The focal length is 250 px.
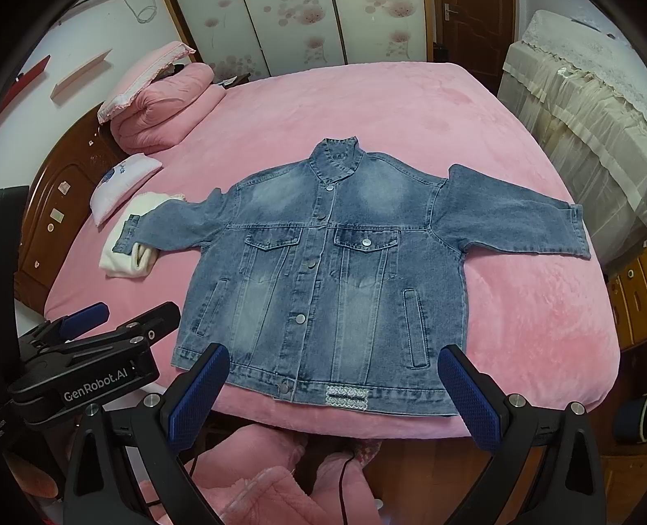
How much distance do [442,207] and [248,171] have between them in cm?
60.2

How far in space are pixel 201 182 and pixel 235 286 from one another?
512 millimetres

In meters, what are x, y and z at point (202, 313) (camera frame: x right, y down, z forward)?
(-0.277, 0.113, 0.519)

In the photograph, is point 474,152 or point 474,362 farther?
point 474,152

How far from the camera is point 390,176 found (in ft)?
2.017

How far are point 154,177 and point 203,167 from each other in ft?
1.158

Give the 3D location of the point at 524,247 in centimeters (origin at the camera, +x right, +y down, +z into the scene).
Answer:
(46.8, -4.3, 45.0)

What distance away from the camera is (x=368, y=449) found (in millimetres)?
754

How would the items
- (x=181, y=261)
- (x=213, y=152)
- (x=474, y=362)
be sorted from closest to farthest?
1. (x=474, y=362)
2. (x=181, y=261)
3. (x=213, y=152)

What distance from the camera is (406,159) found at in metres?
0.671

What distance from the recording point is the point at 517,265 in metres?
0.438

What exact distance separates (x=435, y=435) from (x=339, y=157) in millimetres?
709

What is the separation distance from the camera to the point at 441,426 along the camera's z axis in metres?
0.325

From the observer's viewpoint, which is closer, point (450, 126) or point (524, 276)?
point (524, 276)

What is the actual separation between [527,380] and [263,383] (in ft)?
1.666

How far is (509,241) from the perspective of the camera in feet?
1.523

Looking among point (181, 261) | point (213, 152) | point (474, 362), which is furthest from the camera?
point (213, 152)

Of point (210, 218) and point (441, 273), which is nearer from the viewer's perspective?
point (441, 273)

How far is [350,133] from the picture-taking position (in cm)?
79.5

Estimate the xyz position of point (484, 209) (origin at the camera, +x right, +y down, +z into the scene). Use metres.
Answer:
(0.387, -0.134, 0.508)

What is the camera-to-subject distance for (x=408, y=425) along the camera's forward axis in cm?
34.3

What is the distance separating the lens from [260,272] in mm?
541

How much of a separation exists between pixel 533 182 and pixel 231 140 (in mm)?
1164
